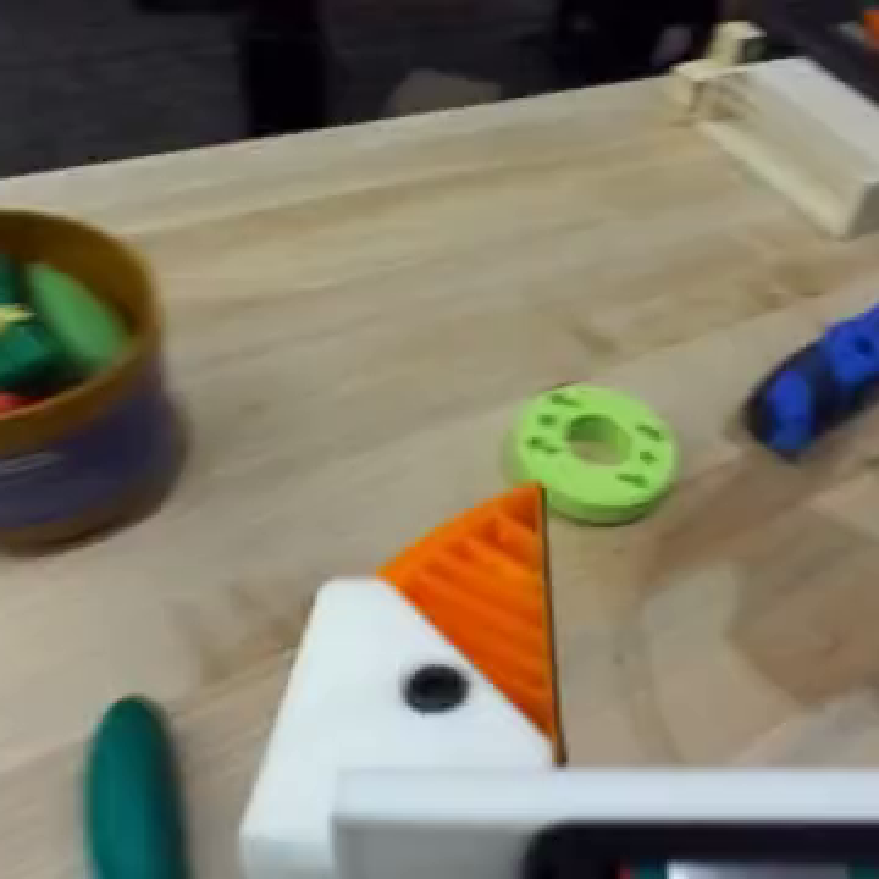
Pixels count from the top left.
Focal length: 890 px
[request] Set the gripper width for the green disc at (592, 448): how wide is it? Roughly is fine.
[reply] 3 inches
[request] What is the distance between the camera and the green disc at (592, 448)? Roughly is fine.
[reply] 20 inches
